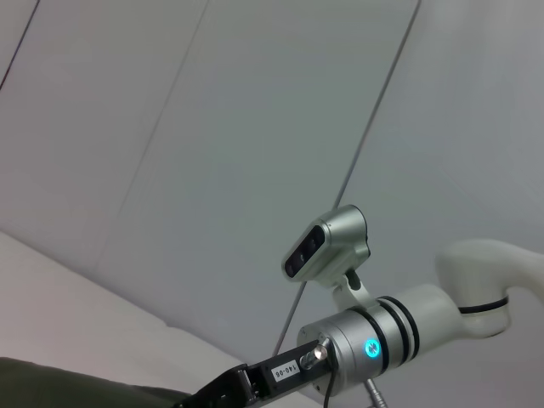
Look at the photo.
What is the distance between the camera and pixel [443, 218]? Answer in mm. 793 mm.
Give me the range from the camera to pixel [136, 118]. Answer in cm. 101.2 cm.
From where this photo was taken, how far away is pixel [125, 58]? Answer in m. 1.041 m.
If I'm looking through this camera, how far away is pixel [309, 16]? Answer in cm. 92.1 cm.
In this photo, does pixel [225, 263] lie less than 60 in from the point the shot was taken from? Yes.
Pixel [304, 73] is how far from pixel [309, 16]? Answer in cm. 10.5 cm.
